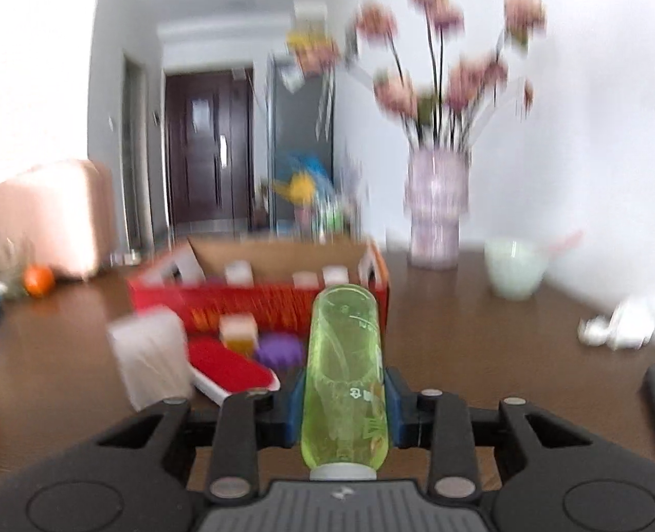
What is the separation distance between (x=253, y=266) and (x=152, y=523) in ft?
2.025

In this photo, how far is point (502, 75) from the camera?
0.573 m

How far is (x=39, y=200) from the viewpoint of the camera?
58.7 cm

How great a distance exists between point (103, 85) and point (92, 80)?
0.222 meters

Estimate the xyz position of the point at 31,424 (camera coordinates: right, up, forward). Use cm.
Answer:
(-28.9, -14.6, 26.2)

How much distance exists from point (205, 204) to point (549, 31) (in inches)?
181.84

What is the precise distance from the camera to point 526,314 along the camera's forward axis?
501 millimetres

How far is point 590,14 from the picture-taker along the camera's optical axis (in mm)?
433

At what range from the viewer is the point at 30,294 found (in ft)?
1.898

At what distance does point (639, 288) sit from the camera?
0.434 metres

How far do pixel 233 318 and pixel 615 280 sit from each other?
57.3 centimetres

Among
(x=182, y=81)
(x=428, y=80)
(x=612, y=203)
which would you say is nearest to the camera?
(x=612, y=203)

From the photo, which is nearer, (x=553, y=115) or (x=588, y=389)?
(x=588, y=389)

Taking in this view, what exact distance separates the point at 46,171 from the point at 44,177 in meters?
0.011

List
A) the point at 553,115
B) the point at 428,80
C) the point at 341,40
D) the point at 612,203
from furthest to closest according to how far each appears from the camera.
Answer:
the point at 341,40
the point at 428,80
the point at 553,115
the point at 612,203

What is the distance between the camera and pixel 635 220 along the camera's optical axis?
1.430ft

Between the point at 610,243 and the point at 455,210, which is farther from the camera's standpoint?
the point at 455,210

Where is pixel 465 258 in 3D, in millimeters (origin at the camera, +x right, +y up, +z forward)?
(294, 18, 782)

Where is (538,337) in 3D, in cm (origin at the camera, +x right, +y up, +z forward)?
(27.0, -9.0, 43.2)

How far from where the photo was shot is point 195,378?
329 mm

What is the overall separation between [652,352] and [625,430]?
0.666 feet

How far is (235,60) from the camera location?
13.874 ft

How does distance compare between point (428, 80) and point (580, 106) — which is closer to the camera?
point (580, 106)
